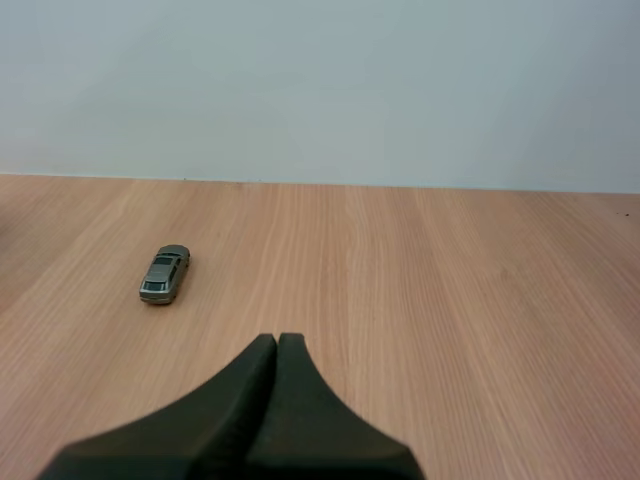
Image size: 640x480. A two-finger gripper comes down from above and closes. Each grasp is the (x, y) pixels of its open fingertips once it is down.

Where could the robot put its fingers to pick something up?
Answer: [[143, 261], [197, 290]]

